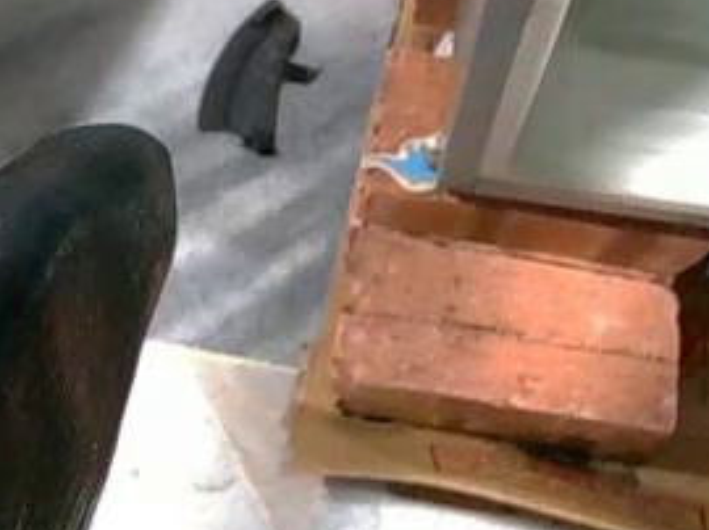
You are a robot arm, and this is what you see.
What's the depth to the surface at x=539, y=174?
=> 547 mm.
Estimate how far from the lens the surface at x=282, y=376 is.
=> 761 mm.
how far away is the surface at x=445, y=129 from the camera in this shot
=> 542 mm.
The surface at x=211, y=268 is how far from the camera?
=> 786 mm.
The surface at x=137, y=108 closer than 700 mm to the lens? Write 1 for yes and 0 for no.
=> 0
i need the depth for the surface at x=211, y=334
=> 769 mm.
